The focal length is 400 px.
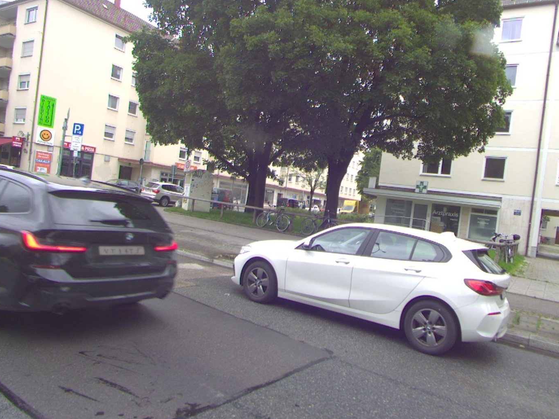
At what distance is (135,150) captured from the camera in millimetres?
41790

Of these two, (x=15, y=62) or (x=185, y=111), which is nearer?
(x=185, y=111)

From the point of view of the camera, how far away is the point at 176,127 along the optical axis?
21.6 m

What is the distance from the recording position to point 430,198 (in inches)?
1042

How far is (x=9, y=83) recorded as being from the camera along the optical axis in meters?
40.5

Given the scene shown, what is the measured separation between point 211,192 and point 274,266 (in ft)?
51.8

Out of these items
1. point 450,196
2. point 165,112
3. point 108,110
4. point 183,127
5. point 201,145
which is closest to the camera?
point 165,112

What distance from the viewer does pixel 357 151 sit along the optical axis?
14.5m

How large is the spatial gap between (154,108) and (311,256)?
49.9 ft

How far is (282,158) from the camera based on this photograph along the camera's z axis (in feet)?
102

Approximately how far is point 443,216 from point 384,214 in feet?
16.3

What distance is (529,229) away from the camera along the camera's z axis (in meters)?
23.7

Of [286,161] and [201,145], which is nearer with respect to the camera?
[201,145]

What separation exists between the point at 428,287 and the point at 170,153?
41.0m

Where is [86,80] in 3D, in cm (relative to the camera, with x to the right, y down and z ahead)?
(-1690, -1095, 3714)

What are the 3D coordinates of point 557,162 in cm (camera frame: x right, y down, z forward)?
(1688, -273, 2298)

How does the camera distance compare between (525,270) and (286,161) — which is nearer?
(525,270)

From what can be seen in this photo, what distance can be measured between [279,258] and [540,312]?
5.29m

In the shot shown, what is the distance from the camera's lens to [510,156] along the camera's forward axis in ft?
80.2

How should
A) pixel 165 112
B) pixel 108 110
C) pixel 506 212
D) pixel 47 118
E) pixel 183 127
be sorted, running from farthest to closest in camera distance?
pixel 108 110 > pixel 47 118 > pixel 506 212 > pixel 183 127 > pixel 165 112

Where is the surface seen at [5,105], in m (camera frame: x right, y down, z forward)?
(-24.58, -9.07, 38.78)

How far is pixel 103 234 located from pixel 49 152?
36.5 metres

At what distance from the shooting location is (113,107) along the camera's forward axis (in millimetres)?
39490
